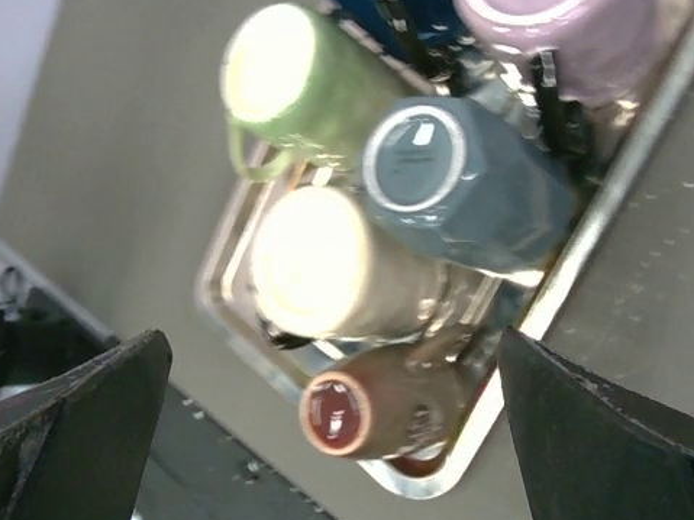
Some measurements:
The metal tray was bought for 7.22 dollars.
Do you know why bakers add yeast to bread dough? Yeast produces gas that makes the dough rise.
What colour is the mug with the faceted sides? Dark blue-grey
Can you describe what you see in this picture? Several mugs in different colours are resting in a shiny metal tray on a grey surface, with two dark gripper fingers at the lower edges.
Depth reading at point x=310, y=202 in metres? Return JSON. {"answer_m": 0.308}
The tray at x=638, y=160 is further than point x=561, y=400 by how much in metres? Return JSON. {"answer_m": 0.184}
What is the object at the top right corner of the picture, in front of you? It is a light purple mug.
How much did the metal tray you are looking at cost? The metal tray cost 7.22 dollars.
